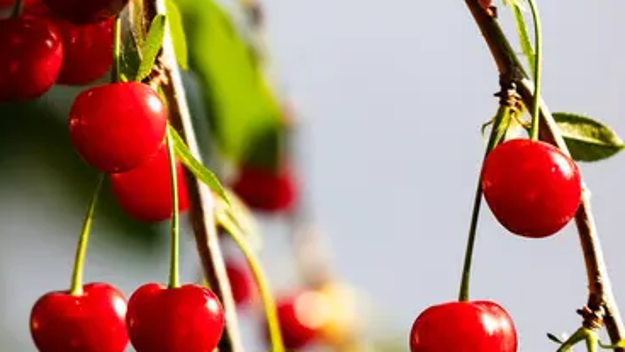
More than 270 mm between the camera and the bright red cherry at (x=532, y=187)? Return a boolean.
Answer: true
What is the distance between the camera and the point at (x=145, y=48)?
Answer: 44.3 cm
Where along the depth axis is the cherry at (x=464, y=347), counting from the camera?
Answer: 45.3 cm
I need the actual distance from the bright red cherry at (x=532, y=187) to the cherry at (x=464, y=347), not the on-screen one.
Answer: 3.4 cm
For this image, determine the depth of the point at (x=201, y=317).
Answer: 45.3 cm
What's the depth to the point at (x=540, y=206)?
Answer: 44.0 cm
